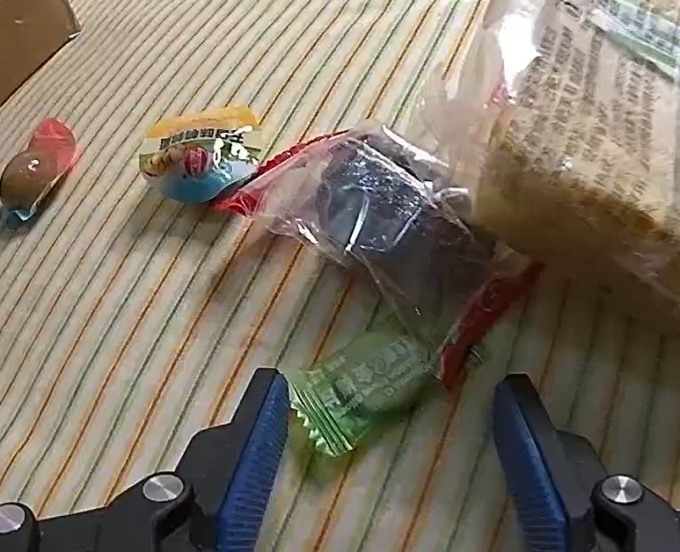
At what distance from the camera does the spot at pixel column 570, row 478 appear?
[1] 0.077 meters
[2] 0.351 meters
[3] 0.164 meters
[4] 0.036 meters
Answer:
[1] 0.077 meters
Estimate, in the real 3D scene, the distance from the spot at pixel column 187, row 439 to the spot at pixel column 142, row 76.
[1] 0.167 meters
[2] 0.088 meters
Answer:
[1] 0.167 meters
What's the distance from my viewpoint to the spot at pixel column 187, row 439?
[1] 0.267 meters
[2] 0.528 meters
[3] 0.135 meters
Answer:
[3] 0.135 meters
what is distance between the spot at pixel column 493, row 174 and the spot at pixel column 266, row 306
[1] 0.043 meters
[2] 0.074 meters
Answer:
[2] 0.074 meters
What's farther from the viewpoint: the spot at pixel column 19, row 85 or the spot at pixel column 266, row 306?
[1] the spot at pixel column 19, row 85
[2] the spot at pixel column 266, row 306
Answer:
[1] the spot at pixel column 19, row 85
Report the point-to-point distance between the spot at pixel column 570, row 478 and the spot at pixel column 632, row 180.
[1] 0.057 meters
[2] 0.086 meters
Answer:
[1] 0.057 meters
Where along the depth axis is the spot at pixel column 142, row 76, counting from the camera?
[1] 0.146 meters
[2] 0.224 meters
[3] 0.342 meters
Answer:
[2] 0.224 meters
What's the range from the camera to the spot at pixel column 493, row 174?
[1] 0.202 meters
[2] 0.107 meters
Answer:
[2] 0.107 meters
